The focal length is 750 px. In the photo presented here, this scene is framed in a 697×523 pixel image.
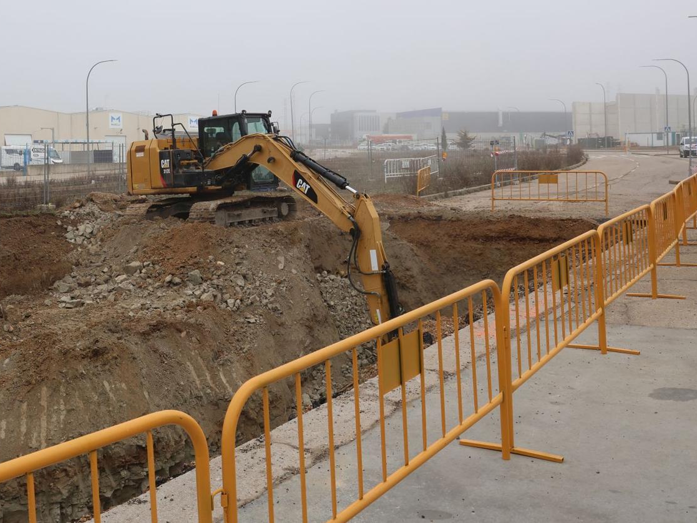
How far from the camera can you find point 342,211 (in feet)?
42.4

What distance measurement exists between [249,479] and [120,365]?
5.01 meters

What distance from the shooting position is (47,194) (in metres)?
22.4

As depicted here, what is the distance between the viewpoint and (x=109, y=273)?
14.4 m

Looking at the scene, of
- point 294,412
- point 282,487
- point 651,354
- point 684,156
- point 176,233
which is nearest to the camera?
point 282,487

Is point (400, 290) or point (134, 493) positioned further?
point (400, 290)

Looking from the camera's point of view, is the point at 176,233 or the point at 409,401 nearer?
the point at 409,401

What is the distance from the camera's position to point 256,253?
1426 cm

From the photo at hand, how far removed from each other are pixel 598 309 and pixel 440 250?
11.2 m

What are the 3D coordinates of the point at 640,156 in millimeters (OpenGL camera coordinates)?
(24487, 8765, -62549)

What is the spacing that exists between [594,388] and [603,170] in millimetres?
39990

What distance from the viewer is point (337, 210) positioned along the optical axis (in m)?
13.1

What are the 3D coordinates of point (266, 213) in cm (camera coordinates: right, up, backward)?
(-193, 113, -1753)

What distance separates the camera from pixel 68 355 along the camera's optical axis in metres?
9.18

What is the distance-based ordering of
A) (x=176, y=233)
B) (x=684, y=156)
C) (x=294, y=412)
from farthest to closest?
1. (x=684, y=156)
2. (x=176, y=233)
3. (x=294, y=412)

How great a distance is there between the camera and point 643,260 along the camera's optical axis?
9.71 metres

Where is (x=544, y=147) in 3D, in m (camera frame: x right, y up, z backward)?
(16.45, 9.56, -62.72)

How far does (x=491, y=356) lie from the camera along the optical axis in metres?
7.79

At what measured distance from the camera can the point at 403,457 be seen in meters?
5.34

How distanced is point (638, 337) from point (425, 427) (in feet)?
15.8

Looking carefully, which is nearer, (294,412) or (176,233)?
(294,412)

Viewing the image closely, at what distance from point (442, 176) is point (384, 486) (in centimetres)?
3076

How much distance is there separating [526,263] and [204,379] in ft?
19.6
